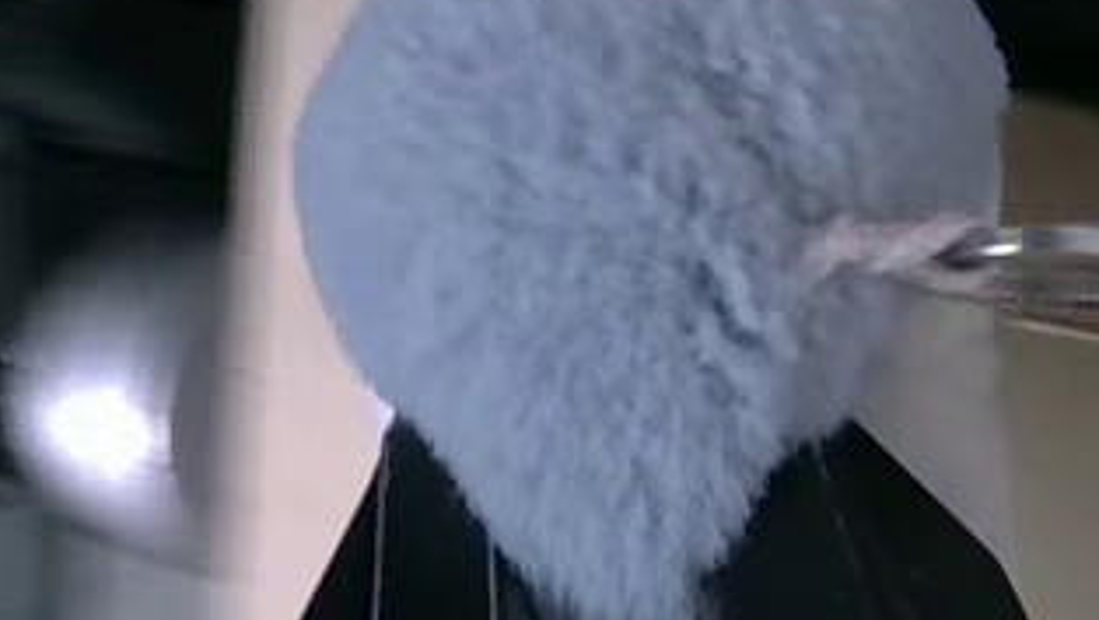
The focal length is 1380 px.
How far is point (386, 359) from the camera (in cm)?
7.3
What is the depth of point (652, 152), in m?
0.069
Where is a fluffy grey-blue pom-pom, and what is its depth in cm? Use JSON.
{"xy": [687, 47], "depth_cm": 7.1}
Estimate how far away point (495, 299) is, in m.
0.069
